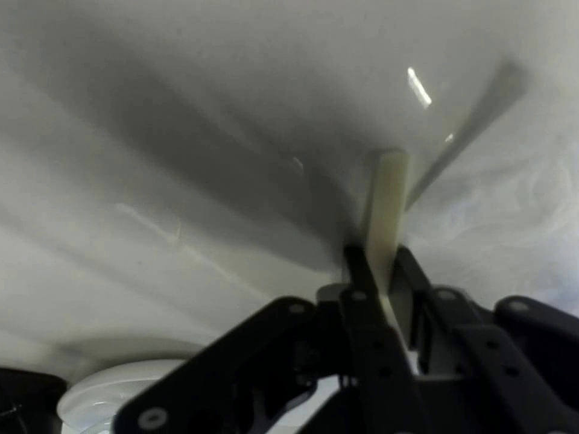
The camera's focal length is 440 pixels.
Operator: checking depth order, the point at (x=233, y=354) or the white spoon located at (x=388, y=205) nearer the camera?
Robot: point at (x=233, y=354)
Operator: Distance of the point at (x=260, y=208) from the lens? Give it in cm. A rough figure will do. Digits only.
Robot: 15
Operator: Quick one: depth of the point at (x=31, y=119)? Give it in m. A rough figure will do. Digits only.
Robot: 0.12
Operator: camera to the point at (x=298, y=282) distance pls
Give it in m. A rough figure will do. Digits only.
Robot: 0.19
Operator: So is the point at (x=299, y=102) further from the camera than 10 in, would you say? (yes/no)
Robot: No
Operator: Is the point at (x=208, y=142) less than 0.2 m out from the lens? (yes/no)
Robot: Yes
